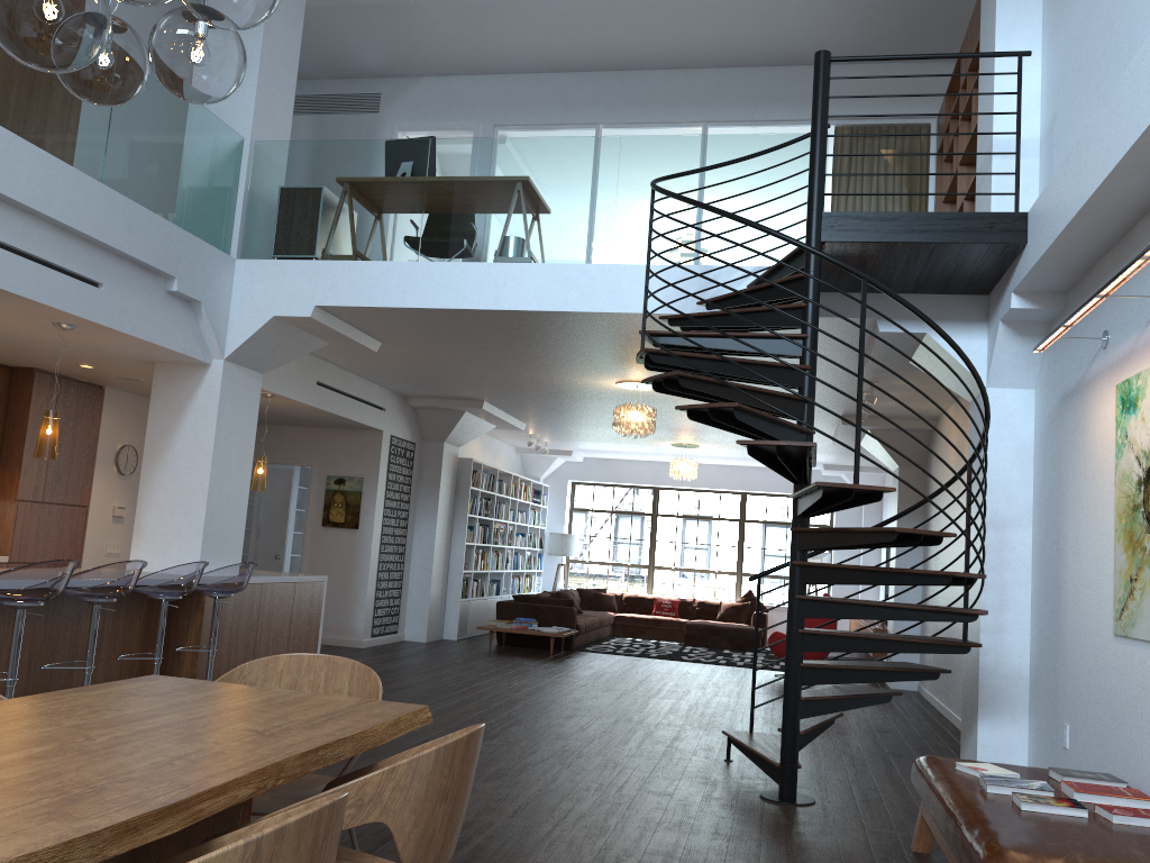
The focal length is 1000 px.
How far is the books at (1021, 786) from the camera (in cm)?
392.3
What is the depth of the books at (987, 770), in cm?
424.3
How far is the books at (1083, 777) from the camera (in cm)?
419.6
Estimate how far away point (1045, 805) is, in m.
3.638
